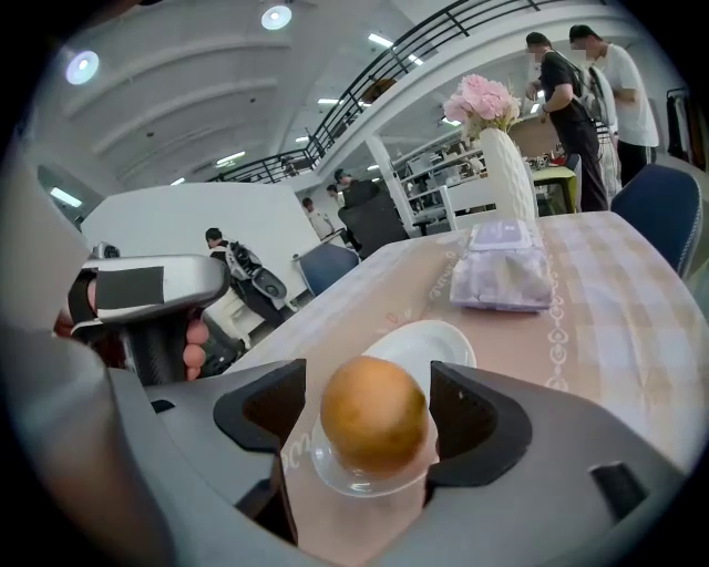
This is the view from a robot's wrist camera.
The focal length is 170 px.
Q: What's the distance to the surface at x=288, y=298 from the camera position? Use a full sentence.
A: Along the camera's viewing axis, the surface at x=288, y=298 is 2.65m out.
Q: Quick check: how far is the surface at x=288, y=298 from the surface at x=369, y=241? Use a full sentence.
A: The segment joining the surface at x=288, y=298 and the surface at x=369, y=241 has a length of 1.94m.
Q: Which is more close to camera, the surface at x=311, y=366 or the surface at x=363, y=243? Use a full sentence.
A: Comparing the surface at x=311, y=366 and the surface at x=363, y=243, the smaller distance from the camera belongs to the surface at x=311, y=366.
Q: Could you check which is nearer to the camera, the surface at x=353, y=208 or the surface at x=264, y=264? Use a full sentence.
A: The nearer to the camera, of the surface at x=353, y=208 and the surface at x=264, y=264, is the surface at x=353, y=208.
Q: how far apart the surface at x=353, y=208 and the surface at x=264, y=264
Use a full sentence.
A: The surface at x=264, y=264 lies at a distance from the surface at x=353, y=208 of about 1.86m.
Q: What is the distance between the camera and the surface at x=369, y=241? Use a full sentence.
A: Along the camera's viewing axis, the surface at x=369, y=241 is 1.31m out.
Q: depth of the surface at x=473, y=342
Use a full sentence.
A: The surface at x=473, y=342 has a depth from the camera of 0.14m.
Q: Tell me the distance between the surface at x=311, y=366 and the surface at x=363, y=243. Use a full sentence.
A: The estimated distance from the surface at x=363, y=243 to the surface at x=311, y=366 is 1.16m.
